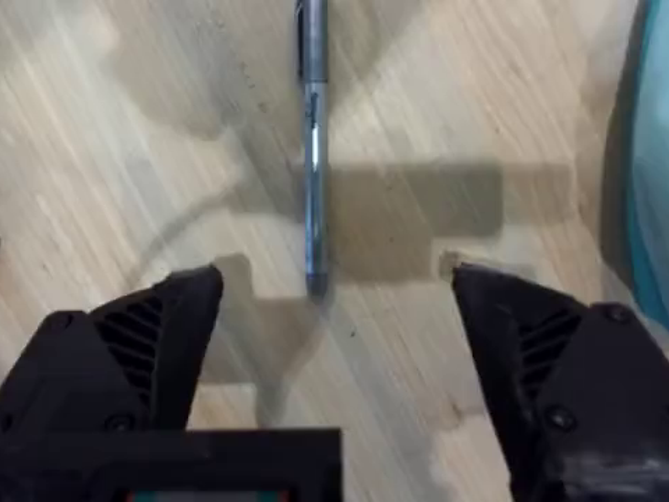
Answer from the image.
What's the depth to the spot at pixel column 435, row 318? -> 25.7 cm.
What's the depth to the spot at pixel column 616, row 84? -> 23.9 cm.
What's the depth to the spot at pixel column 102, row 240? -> 25.6 cm.
